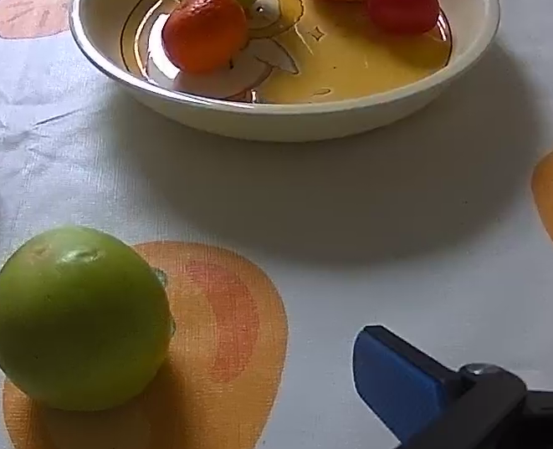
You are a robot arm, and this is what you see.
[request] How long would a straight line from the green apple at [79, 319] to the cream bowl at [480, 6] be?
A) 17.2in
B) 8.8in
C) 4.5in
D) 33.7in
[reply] B
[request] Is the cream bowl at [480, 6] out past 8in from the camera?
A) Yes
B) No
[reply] A
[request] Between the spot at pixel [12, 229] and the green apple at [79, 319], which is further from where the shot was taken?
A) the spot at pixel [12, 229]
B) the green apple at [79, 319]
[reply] A
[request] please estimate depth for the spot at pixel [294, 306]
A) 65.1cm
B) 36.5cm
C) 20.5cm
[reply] C
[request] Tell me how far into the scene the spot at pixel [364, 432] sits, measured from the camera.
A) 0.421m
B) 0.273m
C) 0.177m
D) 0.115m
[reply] C
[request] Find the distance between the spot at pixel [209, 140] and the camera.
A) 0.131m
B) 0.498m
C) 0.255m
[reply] C
